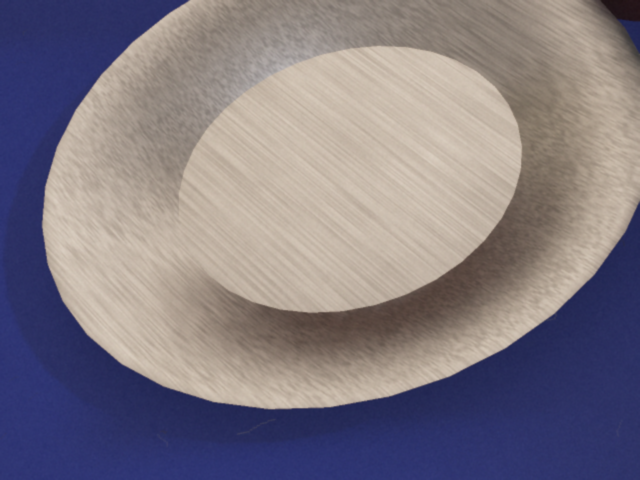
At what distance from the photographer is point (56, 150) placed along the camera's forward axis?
595 millimetres

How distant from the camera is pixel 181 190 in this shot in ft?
1.922

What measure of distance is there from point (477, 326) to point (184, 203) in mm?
134

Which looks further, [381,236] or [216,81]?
[216,81]

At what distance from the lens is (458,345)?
497 mm

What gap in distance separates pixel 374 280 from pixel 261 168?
2.88 inches

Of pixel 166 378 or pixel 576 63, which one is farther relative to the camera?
pixel 576 63

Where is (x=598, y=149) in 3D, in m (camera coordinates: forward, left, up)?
(0.538, -0.095, 0.031)

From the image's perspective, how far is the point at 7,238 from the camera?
597 mm

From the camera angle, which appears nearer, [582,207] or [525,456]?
[525,456]

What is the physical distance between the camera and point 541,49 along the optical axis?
578mm

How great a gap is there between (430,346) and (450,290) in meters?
0.028

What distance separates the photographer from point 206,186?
1.916 feet

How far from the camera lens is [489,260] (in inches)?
20.72

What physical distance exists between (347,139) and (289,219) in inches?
1.60

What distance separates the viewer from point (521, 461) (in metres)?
0.484

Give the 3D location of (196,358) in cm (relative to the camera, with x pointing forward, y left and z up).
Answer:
(52.0, 4.1, -3.9)
